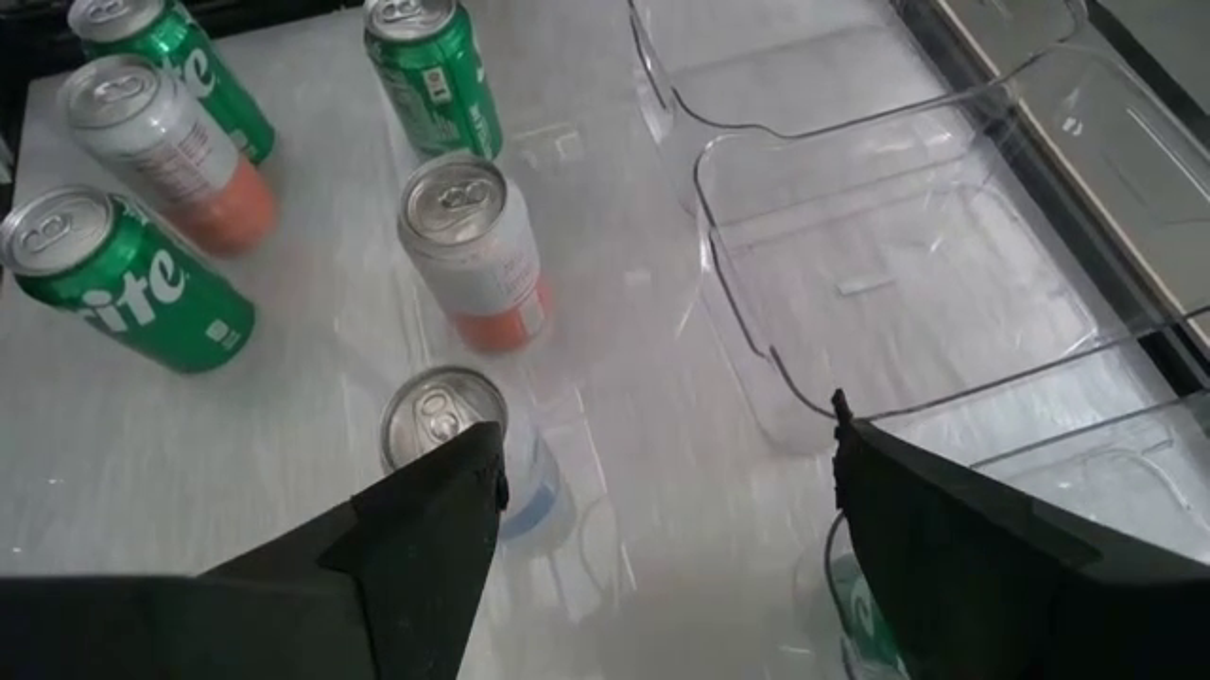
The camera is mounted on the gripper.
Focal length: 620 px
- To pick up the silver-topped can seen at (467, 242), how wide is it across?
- 5.9 cm or so.
